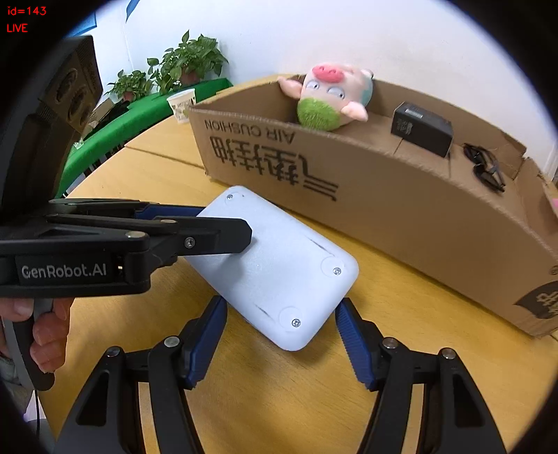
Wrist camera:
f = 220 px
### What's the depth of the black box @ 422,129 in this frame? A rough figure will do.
~24 centimetres

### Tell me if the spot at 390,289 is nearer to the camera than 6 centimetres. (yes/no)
no

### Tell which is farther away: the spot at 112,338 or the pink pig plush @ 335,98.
the pink pig plush @ 335,98

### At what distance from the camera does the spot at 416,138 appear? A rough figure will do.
~25 centimetres

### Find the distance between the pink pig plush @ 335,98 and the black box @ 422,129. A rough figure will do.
~14 centimetres

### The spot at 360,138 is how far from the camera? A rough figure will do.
~27 centimetres

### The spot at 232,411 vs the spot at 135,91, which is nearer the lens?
the spot at 232,411

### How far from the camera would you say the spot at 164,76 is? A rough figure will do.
~78 centimetres

